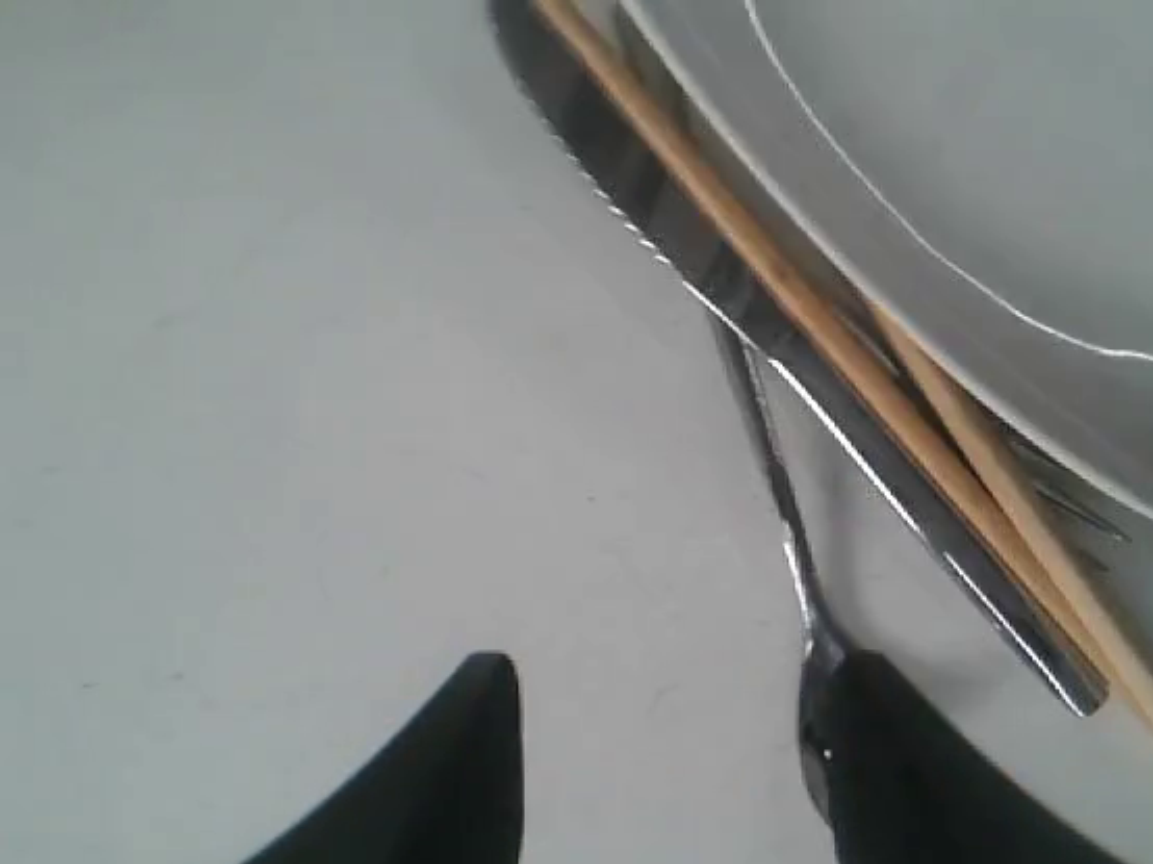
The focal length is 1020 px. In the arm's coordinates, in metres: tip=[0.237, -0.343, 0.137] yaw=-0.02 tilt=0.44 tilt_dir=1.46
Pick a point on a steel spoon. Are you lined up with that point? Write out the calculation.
Steel spoon: pixel (781, 511)
Spot straight below the gripper: (648, 635)
Gap right in the picture: about 0.029 m
Gap up in the picture: about 0.028 m
Picture right, in the arm's axes = (cos(yaw), sin(yaw)) = (cos(-0.02), sin(-0.02)) = (1.000, -0.020)
Picture up, in the arm's axes = (-sin(yaw), cos(yaw)) = (0.020, 1.000)
Move = gap right * picture right + gap up * picture up = 0.029 * (1.000, -0.020) + 0.028 * (0.020, 1.000) = (0.030, 0.027) m
Goal = tip + move = (0.237, -0.343) + (0.030, 0.027) = (0.267, -0.316) m
Distance to move = sqrt(0.030^2 + 0.027^2) = 0.040 m
Lined up (within 0.02 m)? 0.040 >= 0.02, so no
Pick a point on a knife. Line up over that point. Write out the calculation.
Knife: pixel (833, 398)
Spot straight below the gripper: (648, 635)
Gap right in the picture: about 0.041 m
Gap up in the picture: about 0.053 m
Picture right, in the arm's axes = (cos(yaw), sin(yaw)) = (cos(-0.02), sin(-0.02)) = (1.000, -0.020)
Picture up, in the arm's axes = (-sin(yaw), cos(yaw)) = (0.020, 1.000)
Move = gap right * picture right + gap up * picture up = 0.041 * (1.000, -0.020) + 0.053 * (0.020, 1.000) = (0.042, 0.052) m
Goal = tip + move = (0.237, -0.343) + (0.042, 0.052) = (0.279, -0.291) m
Distance to move = sqrt(0.042^2 + 0.052^2) = 0.067 m
Lined up already (within 0.02 m)? 0.067 >= 0.02, so no
